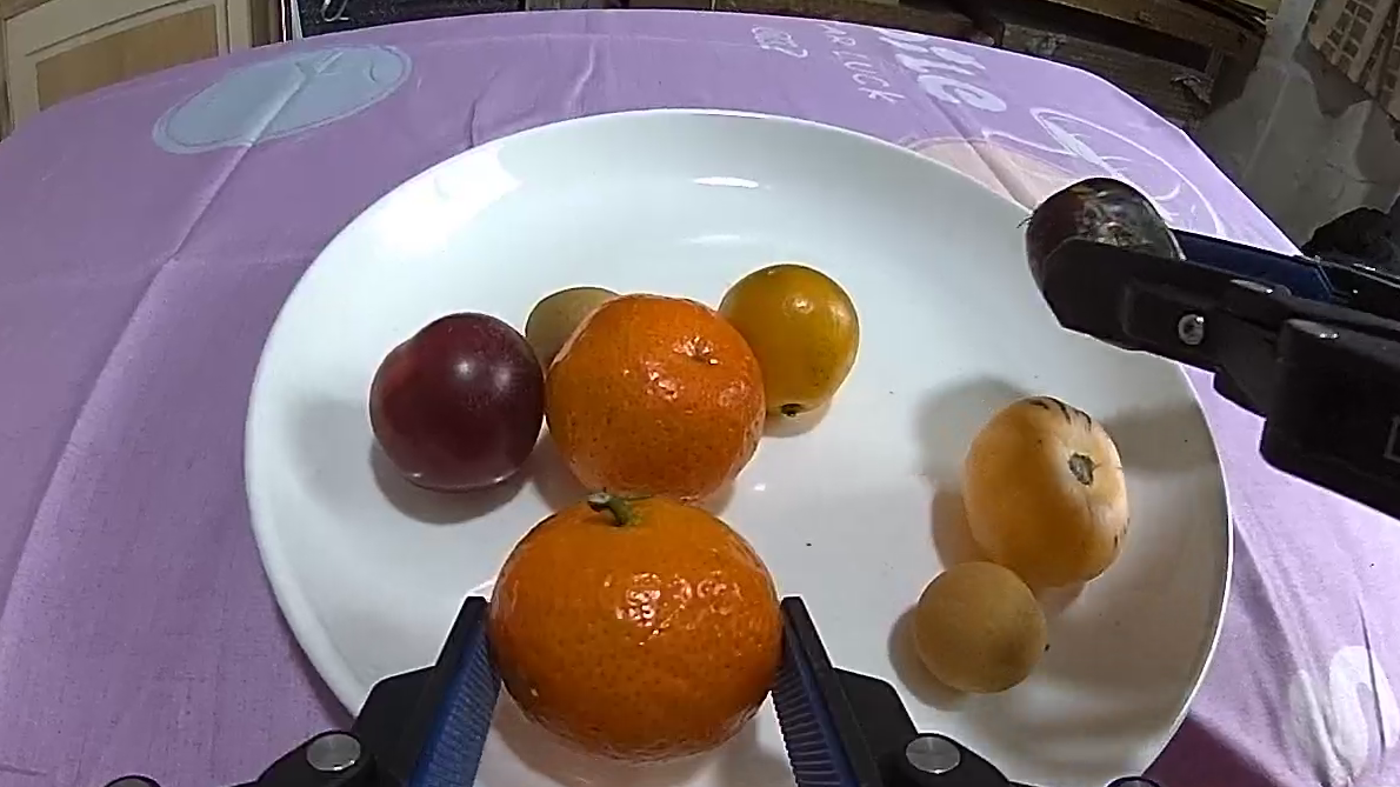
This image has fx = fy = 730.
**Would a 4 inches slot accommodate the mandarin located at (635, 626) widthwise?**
Yes

